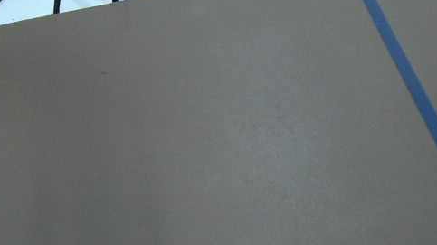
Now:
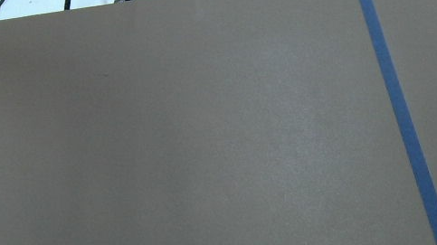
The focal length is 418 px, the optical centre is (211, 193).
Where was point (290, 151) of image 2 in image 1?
[307, 133]
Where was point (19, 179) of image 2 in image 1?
[19, 183]
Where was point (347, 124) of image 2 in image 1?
[362, 103]
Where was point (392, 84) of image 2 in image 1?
[401, 62]
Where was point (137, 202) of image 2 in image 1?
[149, 197]
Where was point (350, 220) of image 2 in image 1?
[379, 197]
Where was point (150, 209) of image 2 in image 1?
[165, 203]
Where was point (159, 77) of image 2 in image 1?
[161, 71]
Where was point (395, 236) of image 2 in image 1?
[428, 210]
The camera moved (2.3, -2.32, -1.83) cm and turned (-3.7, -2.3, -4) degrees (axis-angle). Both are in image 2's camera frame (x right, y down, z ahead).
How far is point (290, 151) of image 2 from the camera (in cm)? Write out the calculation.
Match in image 1: (307, 133)
Lens distortion: small
Without the rotation = (307, 133) rotated by (3.7, 2.3, 4) degrees = (331, 112)
Shift in x = 331 - 290 = 41 px
Pixels from centre = 331 - 211 = 120 px
Depth = (focal length * move right - pixels from centre * move ahead) / shift = (418 * 2.3 - 120 * (-1.83)) / 41 = (961.4 - (-219.6)) / 41 = 1181 / 41 = 28.8 cm
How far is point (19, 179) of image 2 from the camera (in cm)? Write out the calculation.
Match in image 1: (19, 183)
Lens distortion: small
Without the rotation = (19, 183) rotated by (3.7, 2.3, 4) degrees = (40, 144)
Shift in y = 144 - 179 = -35 px
Pixels from centre = 144 - 193 = -49 px
Depth = (focal length * move down - pixels from centre * move ahead) / shift = (418 * (-2.32) - (-49) * (-1.83)) / (-35) = (-969.76 - 89.67) / (-35) = -1059.43 / (-35) = 30.3 cm
